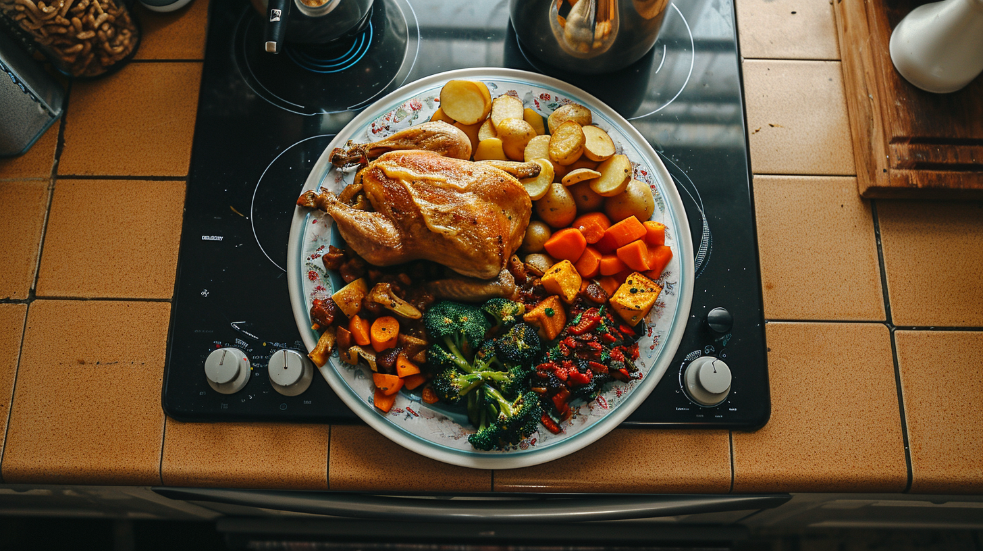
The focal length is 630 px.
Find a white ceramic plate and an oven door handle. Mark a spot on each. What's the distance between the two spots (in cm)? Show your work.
White ceramic plate: at (443, 419), depth ≈ 57.0 cm
Oven door handle: at (483, 507), depth ≈ 56.5 cm
Gap across the image ≈ 8.5 cm
Depth gap = 57.0 - 56.5 = 0.5 cm
Total distance = √(gap across the image² + depth gap²) = √(8.5² + 0.5²) = 8.5 cm
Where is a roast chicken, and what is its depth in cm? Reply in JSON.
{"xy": [433, 208], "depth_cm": 55.6}
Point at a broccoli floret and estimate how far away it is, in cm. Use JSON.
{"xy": [506, 420], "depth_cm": 53.7}
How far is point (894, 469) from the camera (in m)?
0.599
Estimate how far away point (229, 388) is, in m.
0.584
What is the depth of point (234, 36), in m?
0.677
